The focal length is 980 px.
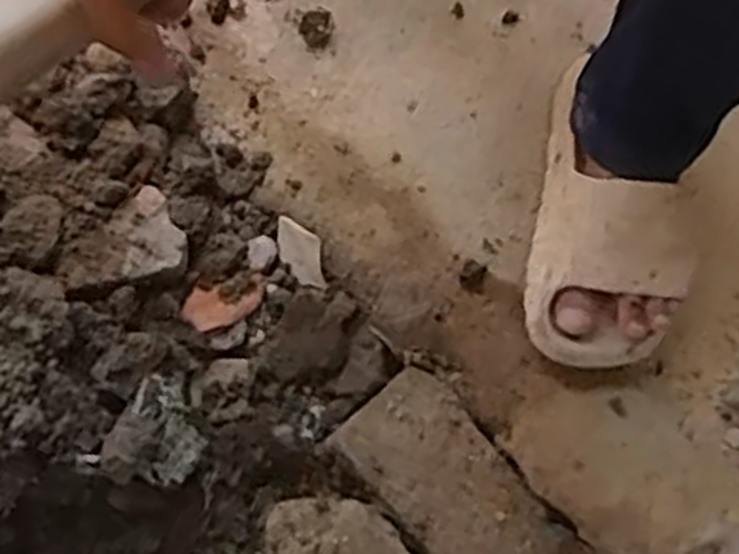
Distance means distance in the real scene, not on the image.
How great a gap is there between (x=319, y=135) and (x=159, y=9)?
43.7 cm

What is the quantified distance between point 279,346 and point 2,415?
0.27 m

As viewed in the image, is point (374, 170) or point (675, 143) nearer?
point (675, 143)

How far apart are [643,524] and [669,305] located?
170 mm

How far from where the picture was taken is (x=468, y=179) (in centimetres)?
88.1

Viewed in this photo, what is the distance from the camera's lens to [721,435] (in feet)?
2.73

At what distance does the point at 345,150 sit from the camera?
2.902ft

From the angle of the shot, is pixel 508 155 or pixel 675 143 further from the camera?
pixel 508 155

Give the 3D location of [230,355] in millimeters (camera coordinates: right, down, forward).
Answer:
(-123, 68, 833)

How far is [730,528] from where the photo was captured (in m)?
0.78

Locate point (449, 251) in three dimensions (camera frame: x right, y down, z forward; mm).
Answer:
(64, -22, 860)

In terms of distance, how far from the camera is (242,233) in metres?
0.87

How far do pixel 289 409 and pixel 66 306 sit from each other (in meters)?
0.22

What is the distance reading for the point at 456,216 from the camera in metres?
0.87

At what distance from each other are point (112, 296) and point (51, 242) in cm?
6.7

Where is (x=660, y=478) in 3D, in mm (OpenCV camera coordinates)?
(220, 156, 799)

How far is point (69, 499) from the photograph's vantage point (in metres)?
0.71

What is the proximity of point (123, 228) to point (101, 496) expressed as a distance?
0.704 ft

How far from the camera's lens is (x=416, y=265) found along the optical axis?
0.86 m

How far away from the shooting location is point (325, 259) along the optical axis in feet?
2.83
